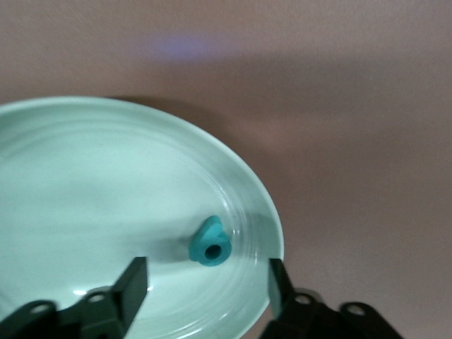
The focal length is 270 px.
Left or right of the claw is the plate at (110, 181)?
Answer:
Should be left.
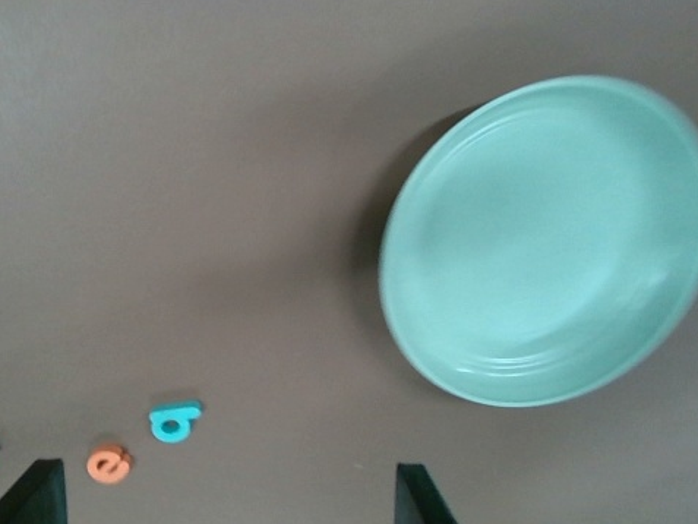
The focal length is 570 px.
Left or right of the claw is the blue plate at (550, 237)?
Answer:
Should be right.
